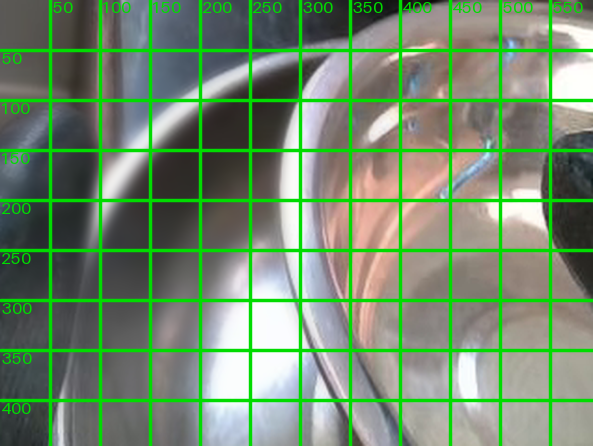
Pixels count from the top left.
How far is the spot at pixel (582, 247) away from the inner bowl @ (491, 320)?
approximately 76 millimeters
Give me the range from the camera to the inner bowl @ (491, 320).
approximately 169 millimeters
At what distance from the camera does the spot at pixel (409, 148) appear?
approximately 159 millimeters
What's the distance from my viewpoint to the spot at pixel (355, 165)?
approximately 145 millimeters
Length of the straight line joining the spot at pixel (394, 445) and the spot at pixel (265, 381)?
approximately 49 millimeters
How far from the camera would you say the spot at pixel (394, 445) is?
approximately 98 millimeters
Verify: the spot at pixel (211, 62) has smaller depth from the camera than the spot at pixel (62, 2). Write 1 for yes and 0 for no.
1
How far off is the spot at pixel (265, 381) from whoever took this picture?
approximately 143 millimeters
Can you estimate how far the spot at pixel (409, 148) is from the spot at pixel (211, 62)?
approximately 81 millimeters
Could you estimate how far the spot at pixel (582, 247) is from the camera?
approximately 96 millimeters
